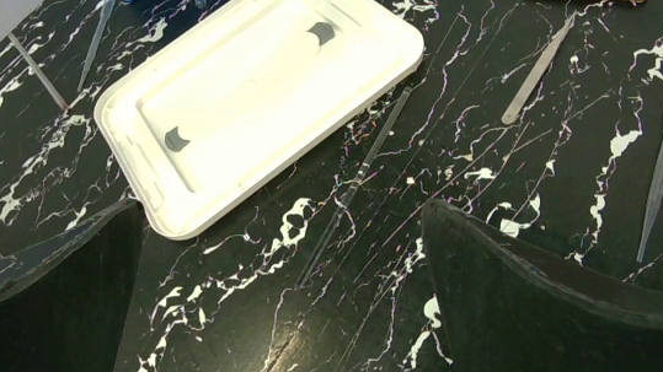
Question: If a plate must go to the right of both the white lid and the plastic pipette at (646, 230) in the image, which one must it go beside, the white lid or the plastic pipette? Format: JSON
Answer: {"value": "the plastic pipette"}

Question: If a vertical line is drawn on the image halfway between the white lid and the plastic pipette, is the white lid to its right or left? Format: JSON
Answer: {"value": "left"}

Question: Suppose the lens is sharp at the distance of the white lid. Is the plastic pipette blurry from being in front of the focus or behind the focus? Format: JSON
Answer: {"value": "in front of the focus"}

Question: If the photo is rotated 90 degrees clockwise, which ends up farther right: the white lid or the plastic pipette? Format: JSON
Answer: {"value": "the white lid"}

